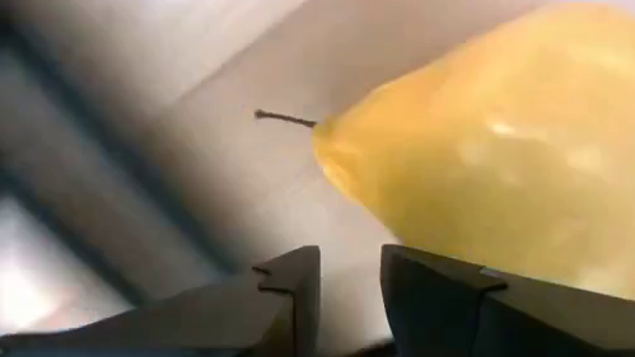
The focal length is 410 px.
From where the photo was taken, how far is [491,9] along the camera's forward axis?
125 mm

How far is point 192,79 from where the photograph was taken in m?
0.145

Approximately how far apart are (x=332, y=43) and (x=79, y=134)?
9.9 centimetres

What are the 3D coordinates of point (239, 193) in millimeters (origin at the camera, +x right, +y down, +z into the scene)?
(-33, 7, 172)

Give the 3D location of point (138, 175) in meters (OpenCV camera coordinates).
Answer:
(-0.072, -0.001, 0.162)

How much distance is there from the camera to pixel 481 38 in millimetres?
129

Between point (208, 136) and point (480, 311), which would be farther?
point (208, 136)

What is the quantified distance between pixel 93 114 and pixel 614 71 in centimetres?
17.4

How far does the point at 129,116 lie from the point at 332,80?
0.078 metres

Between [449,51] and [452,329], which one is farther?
[449,51]

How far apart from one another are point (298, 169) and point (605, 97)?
0.341 ft

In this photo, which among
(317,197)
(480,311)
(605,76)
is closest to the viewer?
(480,311)

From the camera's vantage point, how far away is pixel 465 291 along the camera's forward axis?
66mm

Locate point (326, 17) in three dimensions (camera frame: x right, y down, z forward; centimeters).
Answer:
(0.3, -5.0, 13.0)

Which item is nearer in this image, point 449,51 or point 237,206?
point 449,51

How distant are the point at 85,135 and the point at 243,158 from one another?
5.9cm

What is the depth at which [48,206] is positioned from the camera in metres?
0.168

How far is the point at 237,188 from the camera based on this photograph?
0.560 feet

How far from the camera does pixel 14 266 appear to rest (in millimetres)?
191

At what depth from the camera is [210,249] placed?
179 millimetres

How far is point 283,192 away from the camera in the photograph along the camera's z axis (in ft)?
0.558

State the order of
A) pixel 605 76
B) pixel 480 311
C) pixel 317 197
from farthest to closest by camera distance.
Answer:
pixel 317 197 → pixel 605 76 → pixel 480 311

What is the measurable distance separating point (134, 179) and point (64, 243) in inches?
2.05
